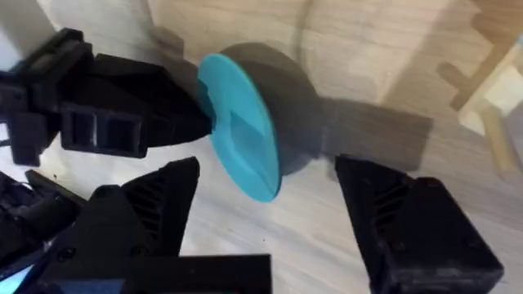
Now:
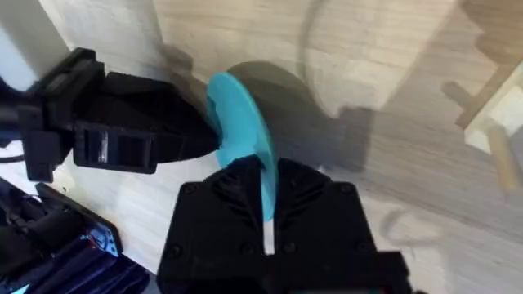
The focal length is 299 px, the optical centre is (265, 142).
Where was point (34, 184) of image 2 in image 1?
[24, 171]
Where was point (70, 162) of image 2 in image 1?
[58, 146]
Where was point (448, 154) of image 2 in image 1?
[441, 137]
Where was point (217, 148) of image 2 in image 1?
[210, 132]
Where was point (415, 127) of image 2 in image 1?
[409, 110]
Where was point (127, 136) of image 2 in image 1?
[116, 118]
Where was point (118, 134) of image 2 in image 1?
[106, 117]
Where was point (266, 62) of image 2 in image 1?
[259, 43]
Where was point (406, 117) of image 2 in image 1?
[400, 99]
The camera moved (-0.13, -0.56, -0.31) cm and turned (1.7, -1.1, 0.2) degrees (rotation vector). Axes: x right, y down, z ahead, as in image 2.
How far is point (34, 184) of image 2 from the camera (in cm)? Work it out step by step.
Same point in image 1: (24, 171)
Lens distortion: small
With the camera's turn undone = (24, 171) rotated by (-1.7, 1.1, -0.2) degrees = (33, 180)
Parallax in y = 180 - 184 = -4 px, too small to triangulate
Estimated depth ≈ 56.6 cm
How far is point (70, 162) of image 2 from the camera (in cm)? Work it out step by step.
Same point in image 1: (58, 146)
Lens distortion: small
With the camera's turn undone = (58, 146) rotated by (-1.7, 1.1, -0.2) degrees = (66, 155)
Parallax in y = 155 - 162 = -7 px, too small to triangulate
Estimated depth ≈ 45.0 cm
